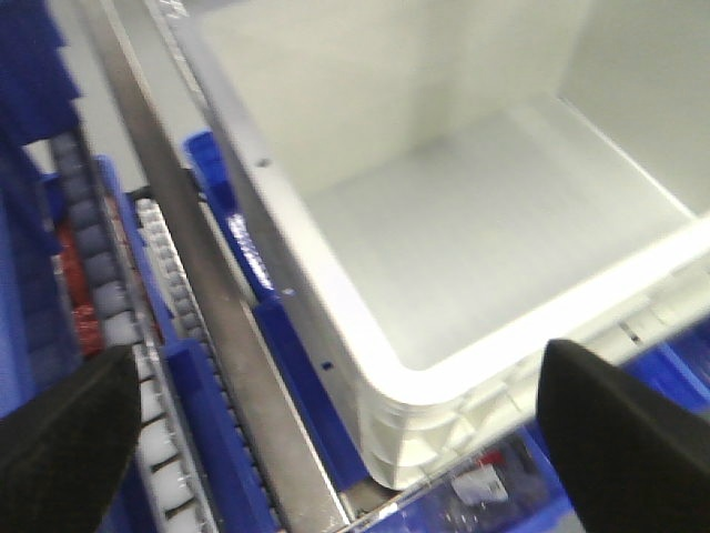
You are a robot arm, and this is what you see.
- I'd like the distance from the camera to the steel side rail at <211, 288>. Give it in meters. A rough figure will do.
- approx. 0.47 meters
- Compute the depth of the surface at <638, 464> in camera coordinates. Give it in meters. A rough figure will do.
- approx. 0.09 meters
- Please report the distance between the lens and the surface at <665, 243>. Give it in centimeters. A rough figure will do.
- approx. 24 centimeters
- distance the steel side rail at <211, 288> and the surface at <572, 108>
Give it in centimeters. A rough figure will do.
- approx. 41 centimeters
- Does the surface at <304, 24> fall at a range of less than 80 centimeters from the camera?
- yes
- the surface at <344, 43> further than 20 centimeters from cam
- yes
